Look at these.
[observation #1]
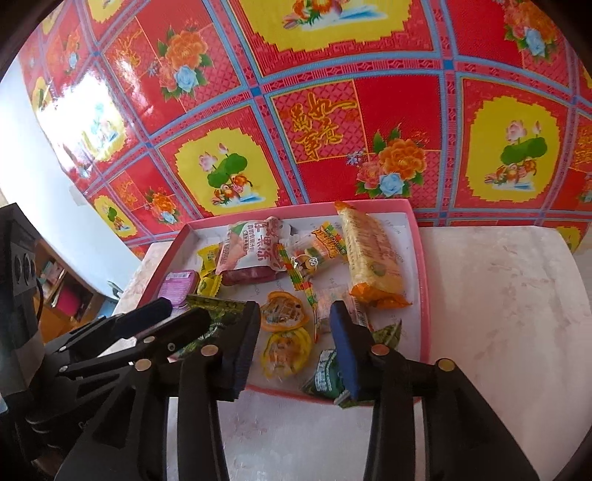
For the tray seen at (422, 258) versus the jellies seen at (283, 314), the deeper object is the jellies.
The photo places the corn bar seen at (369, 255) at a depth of 16 cm.
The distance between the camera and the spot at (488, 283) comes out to 14 cm.
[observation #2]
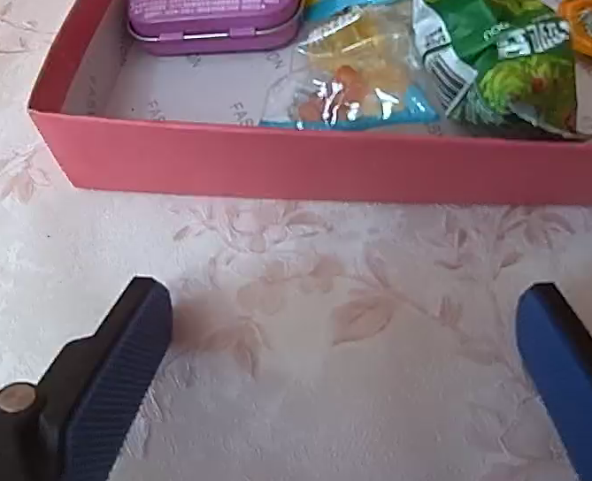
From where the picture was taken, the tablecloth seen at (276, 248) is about 13 cm away.
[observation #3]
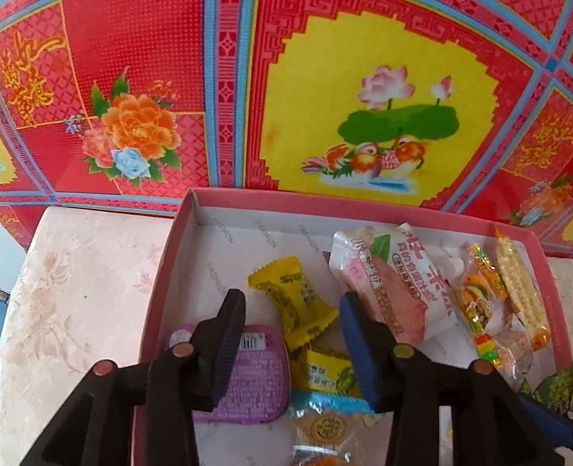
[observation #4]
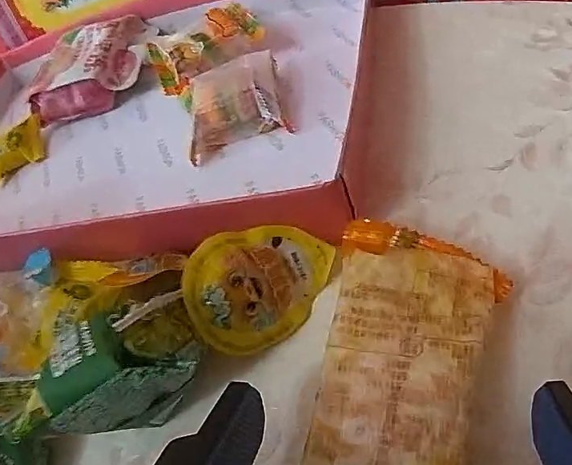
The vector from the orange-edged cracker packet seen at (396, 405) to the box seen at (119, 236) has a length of 11 cm.
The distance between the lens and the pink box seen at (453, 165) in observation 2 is 11 cm.
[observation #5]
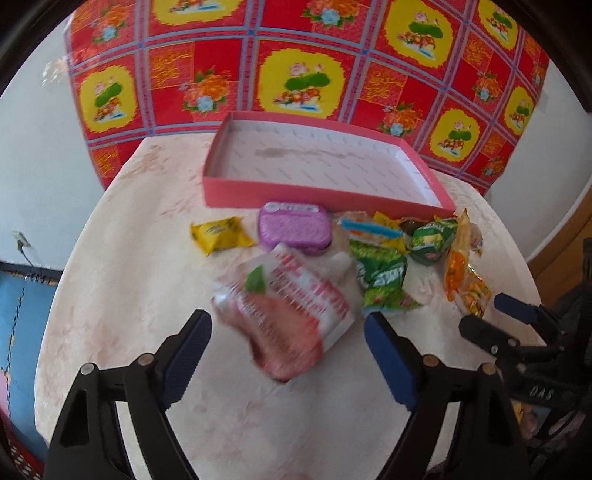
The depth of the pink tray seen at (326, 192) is 18 cm.
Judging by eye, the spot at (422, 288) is 18 cm from the camera.
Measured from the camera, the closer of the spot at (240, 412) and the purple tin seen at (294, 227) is the spot at (240, 412).
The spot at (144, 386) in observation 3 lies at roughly 7 cm from the camera.
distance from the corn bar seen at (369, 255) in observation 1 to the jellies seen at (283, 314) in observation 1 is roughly 8 cm
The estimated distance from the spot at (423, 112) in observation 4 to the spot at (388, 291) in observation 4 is 10 cm.
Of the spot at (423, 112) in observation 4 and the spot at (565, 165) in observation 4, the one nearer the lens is the spot at (565, 165) in observation 4.
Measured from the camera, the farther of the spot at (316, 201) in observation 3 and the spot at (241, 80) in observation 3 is the spot at (316, 201) in observation 3.
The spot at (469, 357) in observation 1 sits 11 cm from the camera.
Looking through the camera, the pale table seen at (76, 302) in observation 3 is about 13 cm away.
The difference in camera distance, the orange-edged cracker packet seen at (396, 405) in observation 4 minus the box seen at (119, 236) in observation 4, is -6 cm.
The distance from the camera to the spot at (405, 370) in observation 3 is 7 cm.
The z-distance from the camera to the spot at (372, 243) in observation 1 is 17 cm.
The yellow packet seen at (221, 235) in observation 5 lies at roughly 16 cm from the camera.
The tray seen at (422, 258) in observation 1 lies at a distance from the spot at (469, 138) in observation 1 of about 11 cm.
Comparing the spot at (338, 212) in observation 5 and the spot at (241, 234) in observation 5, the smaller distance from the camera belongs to the spot at (241, 234) in observation 5.
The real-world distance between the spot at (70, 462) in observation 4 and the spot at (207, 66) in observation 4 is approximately 18 cm.
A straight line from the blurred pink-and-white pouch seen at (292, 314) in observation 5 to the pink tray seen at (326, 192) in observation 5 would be 11 cm long.
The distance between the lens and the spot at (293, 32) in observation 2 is 16 cm.
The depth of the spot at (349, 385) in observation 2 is 12 cm.
